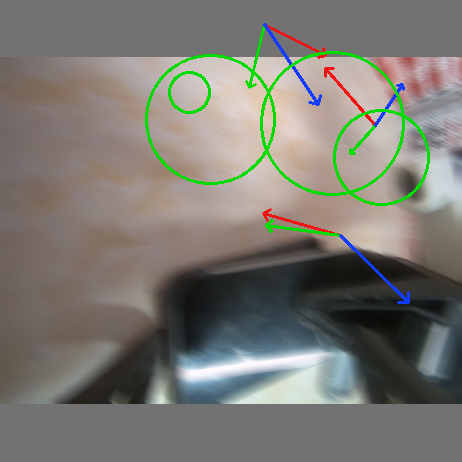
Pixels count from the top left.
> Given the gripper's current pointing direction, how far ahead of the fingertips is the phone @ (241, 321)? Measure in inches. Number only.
0.7
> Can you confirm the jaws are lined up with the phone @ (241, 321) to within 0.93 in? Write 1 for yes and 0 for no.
1
